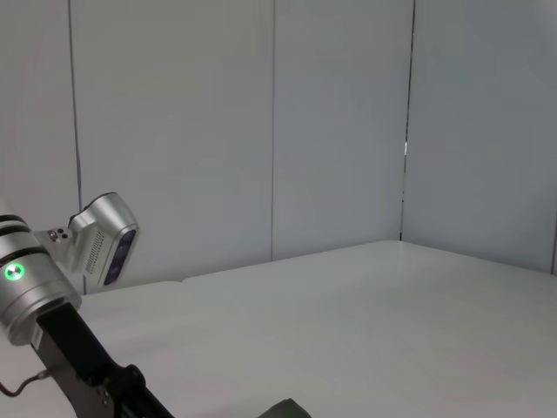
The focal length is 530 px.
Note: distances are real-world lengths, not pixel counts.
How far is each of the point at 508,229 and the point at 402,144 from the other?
0.320 metres

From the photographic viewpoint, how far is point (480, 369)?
0.605m

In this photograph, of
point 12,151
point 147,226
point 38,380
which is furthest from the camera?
point 147,226

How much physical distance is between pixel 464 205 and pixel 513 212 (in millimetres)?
111

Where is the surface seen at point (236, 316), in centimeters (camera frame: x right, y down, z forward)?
(-6.8, 15.3, 76.5)

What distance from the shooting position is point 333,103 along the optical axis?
1115mm

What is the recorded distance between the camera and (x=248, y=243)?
1.050 meters

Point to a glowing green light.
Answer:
(11,272)

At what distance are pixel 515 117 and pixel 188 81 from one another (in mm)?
620

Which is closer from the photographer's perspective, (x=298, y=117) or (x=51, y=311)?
(x=51, y=311)

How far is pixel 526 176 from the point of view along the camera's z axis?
1015 millimetres

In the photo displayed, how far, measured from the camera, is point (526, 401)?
0.536 meters

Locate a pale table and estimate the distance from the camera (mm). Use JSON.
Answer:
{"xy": [348, 313], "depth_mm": 778}

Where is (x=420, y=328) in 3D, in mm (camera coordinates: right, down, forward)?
(188, 161, 726)

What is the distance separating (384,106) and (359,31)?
0.176 m

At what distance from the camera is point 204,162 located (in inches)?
37.91

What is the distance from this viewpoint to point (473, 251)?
3.705 ft

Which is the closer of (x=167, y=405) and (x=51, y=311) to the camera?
(x=51, y=311)

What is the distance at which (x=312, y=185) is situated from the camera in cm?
111.9

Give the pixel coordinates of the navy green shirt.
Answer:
(284, 409)
